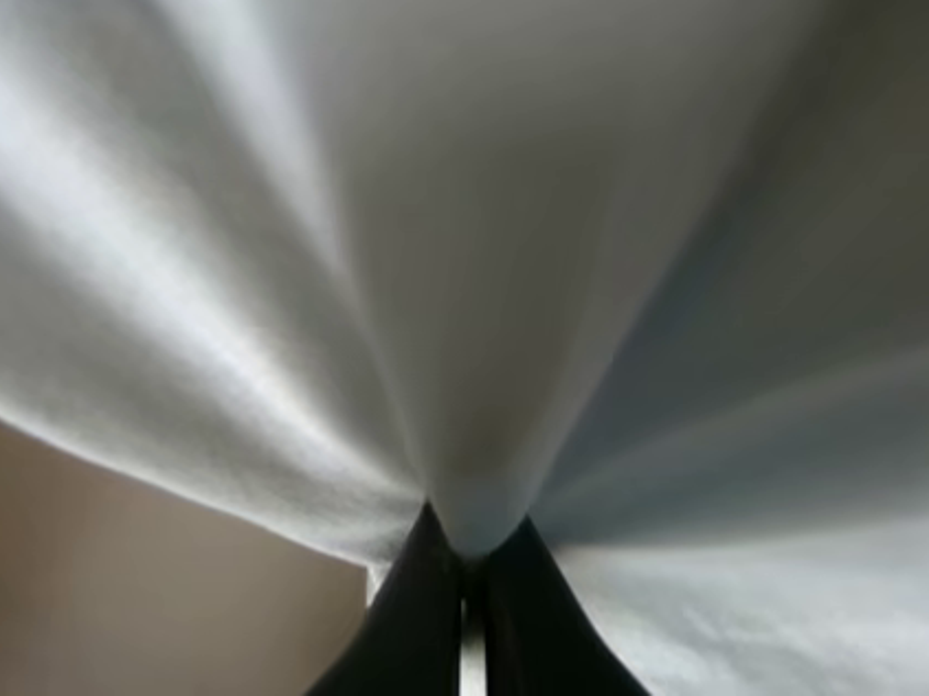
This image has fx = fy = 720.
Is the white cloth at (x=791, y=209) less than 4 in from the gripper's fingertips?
Yes.
